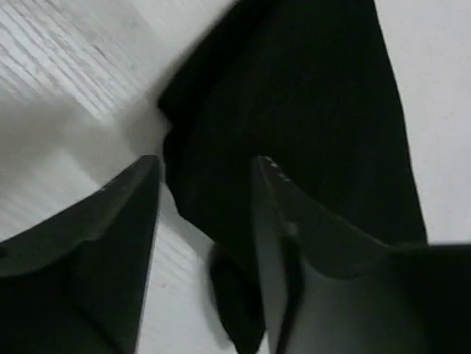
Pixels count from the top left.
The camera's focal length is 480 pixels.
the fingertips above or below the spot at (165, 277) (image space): above
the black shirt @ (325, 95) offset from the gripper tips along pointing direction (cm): 9
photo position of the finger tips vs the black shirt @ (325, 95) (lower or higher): lower
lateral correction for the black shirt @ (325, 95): right
